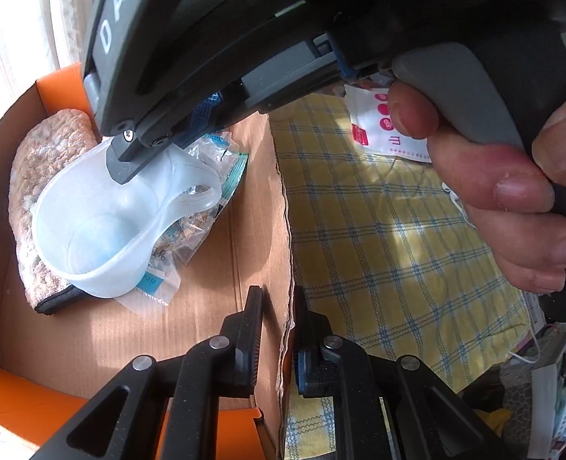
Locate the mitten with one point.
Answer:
(40,179)

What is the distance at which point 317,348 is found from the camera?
0.082 m

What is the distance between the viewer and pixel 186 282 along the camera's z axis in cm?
19.5

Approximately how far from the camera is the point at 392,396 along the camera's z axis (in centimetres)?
6.6

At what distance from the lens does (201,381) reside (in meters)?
0.060

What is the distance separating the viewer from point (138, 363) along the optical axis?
67 millimetres

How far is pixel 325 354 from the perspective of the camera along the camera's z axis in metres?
0.079

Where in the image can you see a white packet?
[383,128]

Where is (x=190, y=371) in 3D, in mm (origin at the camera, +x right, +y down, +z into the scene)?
(-28, 43, 64)

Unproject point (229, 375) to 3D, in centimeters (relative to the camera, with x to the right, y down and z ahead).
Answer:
(-1.7, 4.8, 7.1)

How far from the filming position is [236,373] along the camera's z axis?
72 mm

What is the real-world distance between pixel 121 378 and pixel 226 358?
0.124ft

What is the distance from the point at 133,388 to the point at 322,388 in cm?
6.0

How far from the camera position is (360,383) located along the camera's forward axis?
6.2 centimetres
